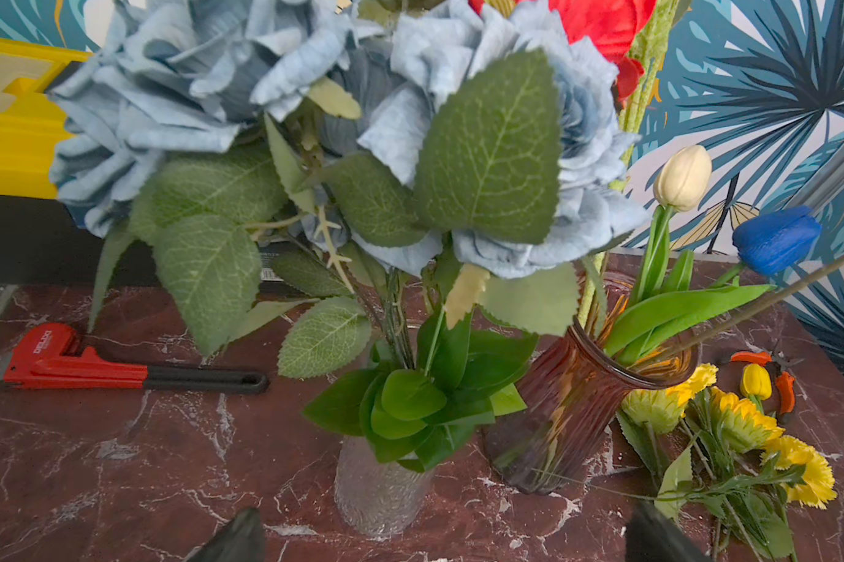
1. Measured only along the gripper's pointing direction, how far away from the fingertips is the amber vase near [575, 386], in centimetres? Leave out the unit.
18.8
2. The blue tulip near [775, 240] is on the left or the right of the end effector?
right
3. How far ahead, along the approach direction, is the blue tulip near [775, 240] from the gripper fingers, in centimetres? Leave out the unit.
17.2
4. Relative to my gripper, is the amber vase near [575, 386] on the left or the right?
right
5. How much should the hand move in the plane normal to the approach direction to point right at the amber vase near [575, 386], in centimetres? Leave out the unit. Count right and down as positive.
[10.0, 11.9]
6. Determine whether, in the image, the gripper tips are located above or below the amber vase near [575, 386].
below
